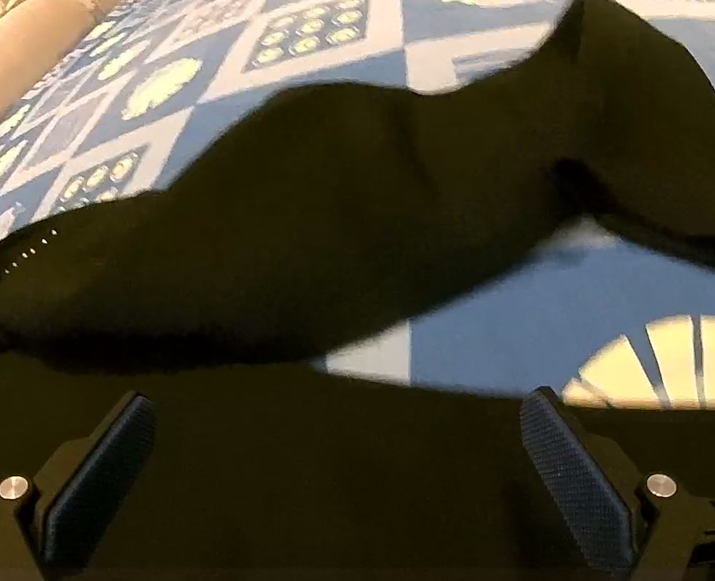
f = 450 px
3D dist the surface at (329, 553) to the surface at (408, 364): 3.4 inches
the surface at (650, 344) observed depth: 6.2 inches
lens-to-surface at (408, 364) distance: 7.5 inches
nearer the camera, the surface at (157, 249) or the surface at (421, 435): The surface at (421, 435)
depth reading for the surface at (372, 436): 6.6 inches
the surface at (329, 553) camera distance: 5.7 inches
